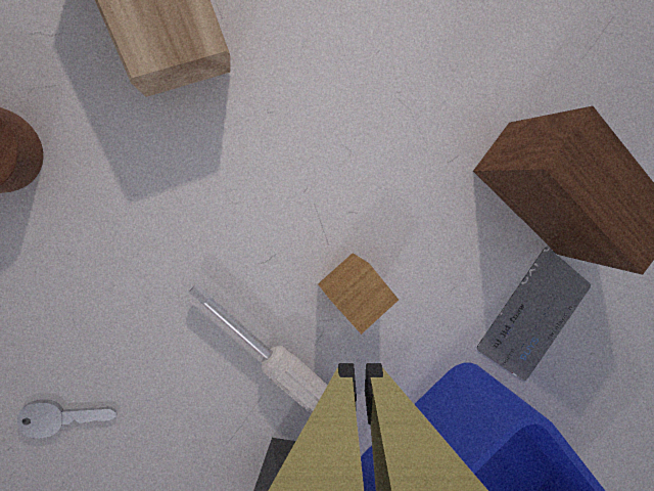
Prompt: At what distance from the camera does the card @ (534, 315) appear (centimetres)?
Response: approximately 26.1 cm

Prompt: At what distance from the camera does the cube @ (358, 292) appear (centimetres)?
Response: approximately 19.5 cm

Prompt: At what distance from the camera does the key @ (56, 416) appear (centimetres)?
Response: approximately 19.3 cm

Prompt: At what distance from the camera does the screwdriver @ (273, 358) appear (centimetres)?
Response: approximately 20.3 cm

